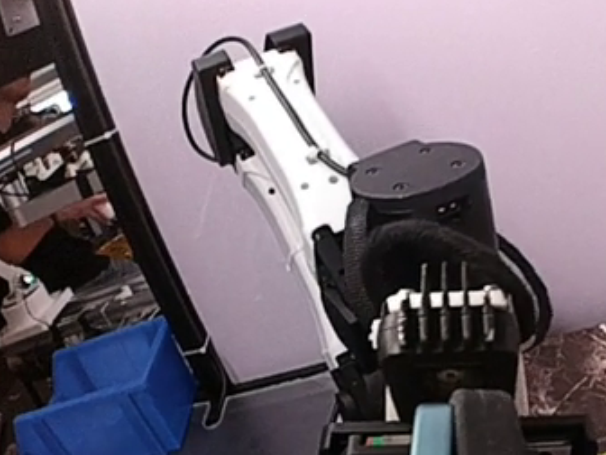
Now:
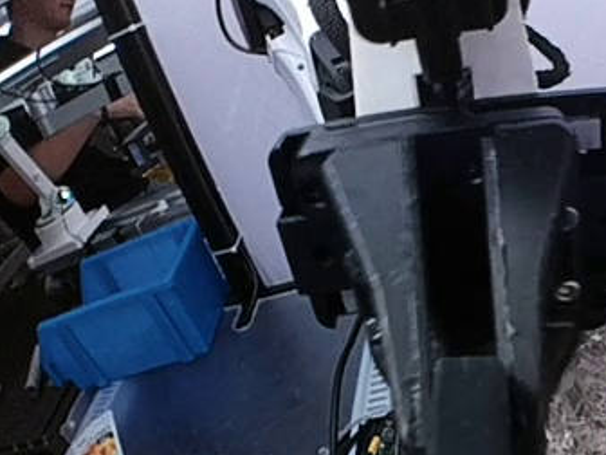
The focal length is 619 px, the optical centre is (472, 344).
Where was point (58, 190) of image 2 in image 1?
[21, 274]
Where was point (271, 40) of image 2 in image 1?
[242, 161]
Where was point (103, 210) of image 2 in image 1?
[67, 292]
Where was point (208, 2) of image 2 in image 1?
[175, 108]
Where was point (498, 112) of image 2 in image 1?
moved
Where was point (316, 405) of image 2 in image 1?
out of view
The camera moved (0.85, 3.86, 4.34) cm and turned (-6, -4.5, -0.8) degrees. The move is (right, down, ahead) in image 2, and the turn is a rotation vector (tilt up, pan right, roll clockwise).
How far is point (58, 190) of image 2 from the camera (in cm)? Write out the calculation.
In image 1: (21, 274)
Lens distortion: too large to triangulate
Depth ≈ 99.6 cm
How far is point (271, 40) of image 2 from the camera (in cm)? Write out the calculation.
In image 1: (242, 161)
Lens distortion: too large to triangulate
Depth ≈ 43.6 cm
